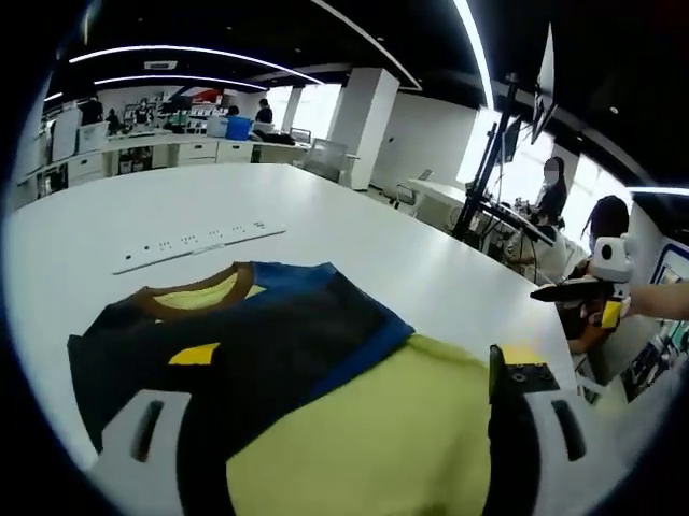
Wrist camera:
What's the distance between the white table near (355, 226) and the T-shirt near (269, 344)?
35.4 centimeters
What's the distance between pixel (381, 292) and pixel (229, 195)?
41.4 centimeters
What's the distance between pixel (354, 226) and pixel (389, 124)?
503.8 centimeters
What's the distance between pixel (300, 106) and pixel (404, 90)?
282.3 centimeters
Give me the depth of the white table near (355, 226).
49.0 centimeters
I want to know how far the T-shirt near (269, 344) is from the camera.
17.2 centimeters
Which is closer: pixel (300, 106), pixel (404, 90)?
Pixel (404, 90)
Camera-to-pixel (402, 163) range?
464.6 centimeters
